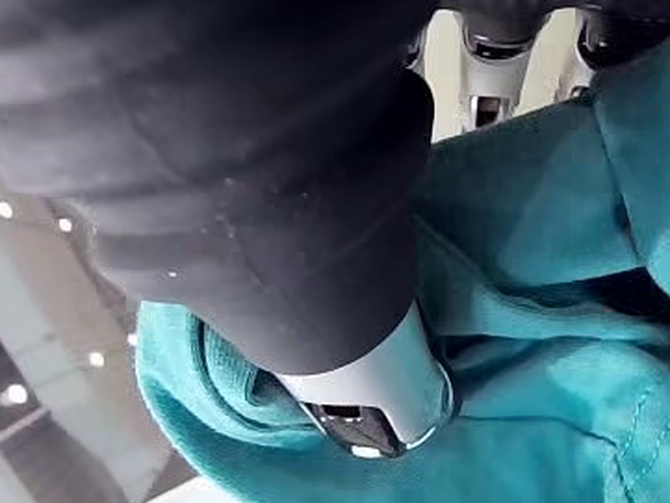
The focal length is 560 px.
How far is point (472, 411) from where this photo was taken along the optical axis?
0.109m

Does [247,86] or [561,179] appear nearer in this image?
[247,86]

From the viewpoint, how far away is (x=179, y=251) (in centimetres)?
6.8

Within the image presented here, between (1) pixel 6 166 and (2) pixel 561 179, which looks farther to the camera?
(2) pixel 561 179

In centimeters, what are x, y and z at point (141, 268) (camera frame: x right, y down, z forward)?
(-2.2, 0.2, 6.9)

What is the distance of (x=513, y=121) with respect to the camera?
3.88 inches

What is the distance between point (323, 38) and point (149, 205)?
1.01 inches

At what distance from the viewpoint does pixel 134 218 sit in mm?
66

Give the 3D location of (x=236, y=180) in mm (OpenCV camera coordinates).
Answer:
(-10, -7, 62)

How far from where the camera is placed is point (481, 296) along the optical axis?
0.095m

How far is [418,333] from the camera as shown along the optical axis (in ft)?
0.301

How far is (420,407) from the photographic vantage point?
0.099 metres

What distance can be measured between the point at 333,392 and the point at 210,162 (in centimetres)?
4.1

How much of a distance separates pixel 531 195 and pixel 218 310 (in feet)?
0.181

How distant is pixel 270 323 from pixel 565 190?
0.176 ft

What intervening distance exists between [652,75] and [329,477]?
9.2 centimetres

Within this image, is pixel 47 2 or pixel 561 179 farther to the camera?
pixel 561 179

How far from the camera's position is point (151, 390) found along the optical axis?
0.334ft

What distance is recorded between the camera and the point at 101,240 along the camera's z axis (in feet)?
0.231

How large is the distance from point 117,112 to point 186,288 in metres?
0.023

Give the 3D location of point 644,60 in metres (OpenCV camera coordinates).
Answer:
(0.048, -0.030, 0.085)
